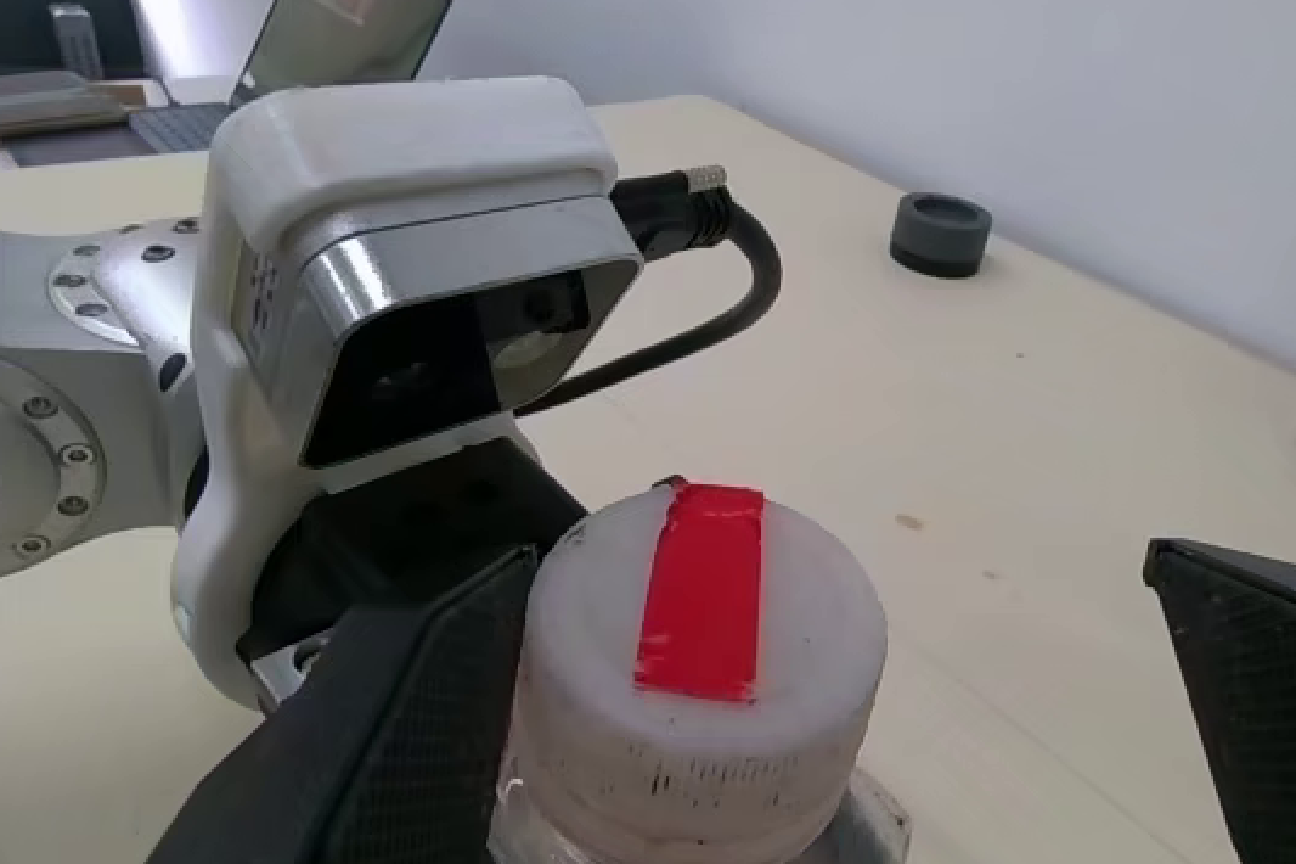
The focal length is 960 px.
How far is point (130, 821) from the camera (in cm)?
25.4
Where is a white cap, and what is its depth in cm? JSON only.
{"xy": [682, 789], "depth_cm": 9.4}
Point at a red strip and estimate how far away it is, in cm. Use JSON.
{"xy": [703, 587], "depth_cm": 10.3}
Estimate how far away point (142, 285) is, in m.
0.18
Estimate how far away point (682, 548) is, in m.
0.11
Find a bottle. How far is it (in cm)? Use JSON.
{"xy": [699, 838], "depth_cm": 9.8}
